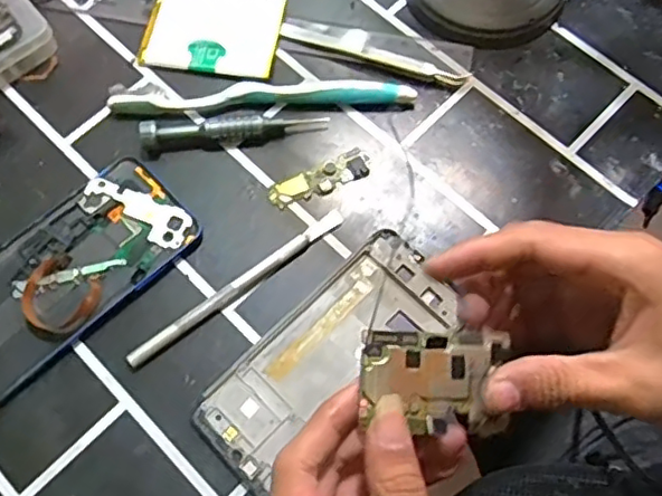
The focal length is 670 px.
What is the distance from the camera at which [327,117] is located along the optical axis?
16.29 inches

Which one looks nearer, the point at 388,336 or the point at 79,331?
the point at 388,336

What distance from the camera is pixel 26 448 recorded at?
34.6 centimetres

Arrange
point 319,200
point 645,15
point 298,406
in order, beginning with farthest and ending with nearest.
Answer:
point 645,15
point 319,200
point 298,406

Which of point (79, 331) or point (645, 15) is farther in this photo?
point (645, 15)

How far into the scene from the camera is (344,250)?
0.38 metres

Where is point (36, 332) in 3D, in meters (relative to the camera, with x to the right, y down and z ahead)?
(-0.161, 0.046, 0.367)

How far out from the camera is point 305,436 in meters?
0.25

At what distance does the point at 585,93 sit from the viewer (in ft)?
1.37

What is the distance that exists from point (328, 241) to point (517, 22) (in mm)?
187

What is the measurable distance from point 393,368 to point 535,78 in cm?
24.5

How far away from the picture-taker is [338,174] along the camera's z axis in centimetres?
40.0

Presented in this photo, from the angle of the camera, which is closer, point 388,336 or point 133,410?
point 388,336

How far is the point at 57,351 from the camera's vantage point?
14.32 inches

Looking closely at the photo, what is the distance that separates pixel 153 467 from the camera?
34.1 centimetres

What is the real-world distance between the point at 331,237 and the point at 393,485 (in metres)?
0.17

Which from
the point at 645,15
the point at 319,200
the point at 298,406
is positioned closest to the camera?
the point at 298,406

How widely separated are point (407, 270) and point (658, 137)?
0.589 ft

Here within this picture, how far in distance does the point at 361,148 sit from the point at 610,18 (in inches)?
7.49

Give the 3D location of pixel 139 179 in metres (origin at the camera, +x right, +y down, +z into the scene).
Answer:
(-0.114, -0.041, 0.398)

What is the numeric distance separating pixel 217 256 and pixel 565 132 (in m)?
0.22

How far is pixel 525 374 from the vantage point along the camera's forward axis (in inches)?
9.98

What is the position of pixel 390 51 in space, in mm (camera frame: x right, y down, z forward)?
(38, -125, 427)
